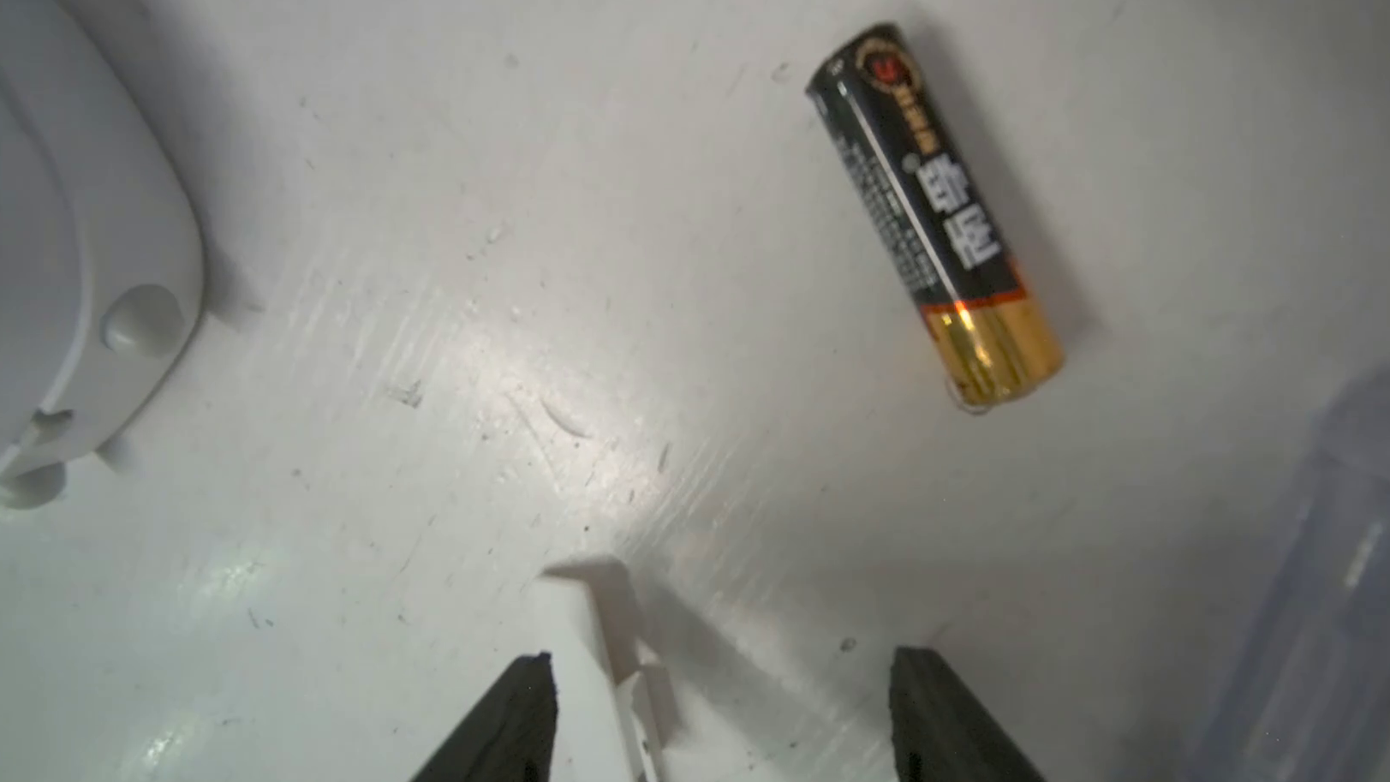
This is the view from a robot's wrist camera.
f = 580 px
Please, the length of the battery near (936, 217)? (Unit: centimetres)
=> I make the battery near (936, 217) about 5.0 centimeters.
